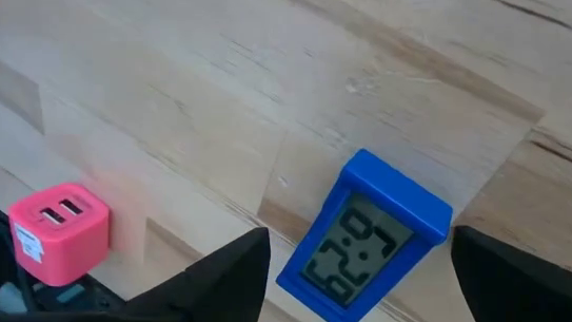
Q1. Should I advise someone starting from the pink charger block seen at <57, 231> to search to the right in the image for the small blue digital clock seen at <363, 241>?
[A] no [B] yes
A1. B

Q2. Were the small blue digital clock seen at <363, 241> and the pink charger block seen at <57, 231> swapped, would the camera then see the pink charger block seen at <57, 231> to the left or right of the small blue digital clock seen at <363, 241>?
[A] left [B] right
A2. B

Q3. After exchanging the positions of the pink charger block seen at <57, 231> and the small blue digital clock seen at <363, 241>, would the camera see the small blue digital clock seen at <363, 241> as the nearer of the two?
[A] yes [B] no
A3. B

